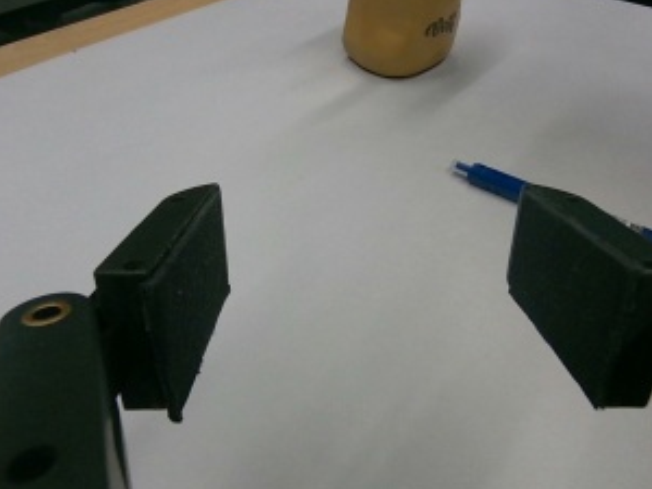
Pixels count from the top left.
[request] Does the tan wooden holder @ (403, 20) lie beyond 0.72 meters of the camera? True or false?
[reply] False.
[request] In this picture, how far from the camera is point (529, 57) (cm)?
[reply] 35.4 centimeters.
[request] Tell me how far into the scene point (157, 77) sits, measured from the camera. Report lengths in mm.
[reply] 329 millimeters.
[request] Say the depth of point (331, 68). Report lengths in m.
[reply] 0.339 meters.
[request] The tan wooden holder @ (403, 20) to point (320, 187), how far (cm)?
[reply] 13.4 centimeters.
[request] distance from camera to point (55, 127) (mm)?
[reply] 287 millimeters.
